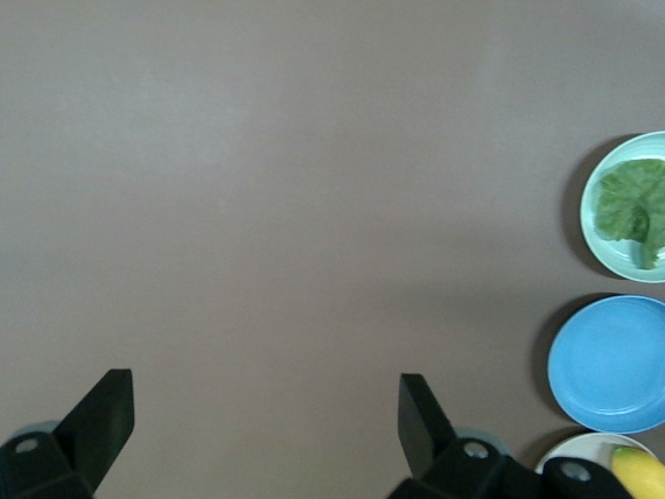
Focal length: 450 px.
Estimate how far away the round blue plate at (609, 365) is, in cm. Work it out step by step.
Actual size: about 18.9 cm
Edge pixels: (606, 297), (606, 430)
Size in pixels = 430 - 297 = 133 px
Distance = focal length * actual size / size in pixels = 450 * 18.9 / 133 = 63.9 cm
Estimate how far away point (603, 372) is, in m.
0.62
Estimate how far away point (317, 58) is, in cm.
60.5
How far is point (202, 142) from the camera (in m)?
0.63
